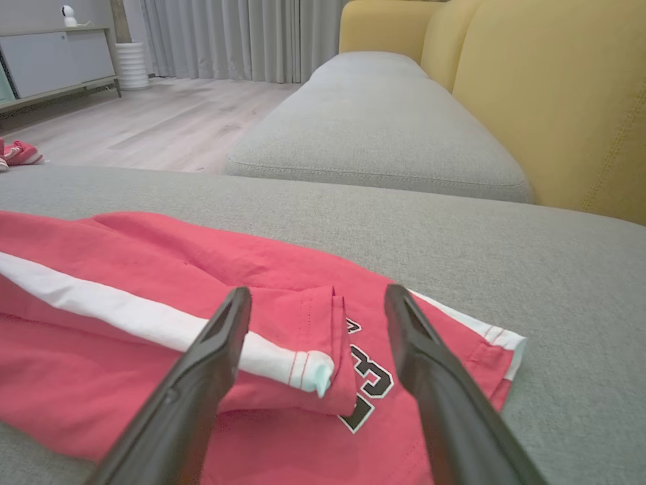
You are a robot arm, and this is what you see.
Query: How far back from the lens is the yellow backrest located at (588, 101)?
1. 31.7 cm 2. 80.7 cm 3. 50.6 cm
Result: 3
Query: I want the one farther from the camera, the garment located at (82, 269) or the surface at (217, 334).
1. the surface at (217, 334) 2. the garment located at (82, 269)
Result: 2
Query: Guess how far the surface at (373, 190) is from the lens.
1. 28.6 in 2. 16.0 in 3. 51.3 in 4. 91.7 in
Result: 2
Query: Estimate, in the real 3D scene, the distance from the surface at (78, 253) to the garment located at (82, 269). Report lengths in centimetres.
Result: 1.3 cm.
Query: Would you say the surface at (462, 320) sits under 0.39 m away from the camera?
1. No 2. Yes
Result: 2
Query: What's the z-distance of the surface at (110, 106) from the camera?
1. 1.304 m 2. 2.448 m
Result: 2
